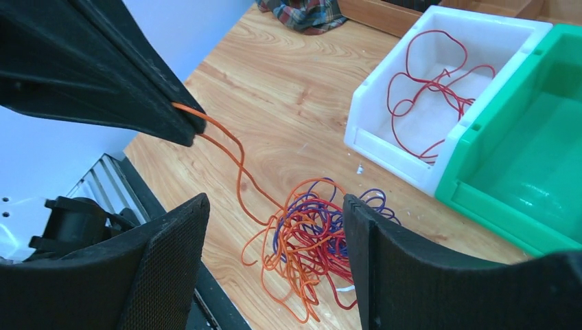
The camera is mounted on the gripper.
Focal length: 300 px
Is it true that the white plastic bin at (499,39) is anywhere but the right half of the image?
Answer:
no
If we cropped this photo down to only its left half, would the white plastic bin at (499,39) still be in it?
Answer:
no
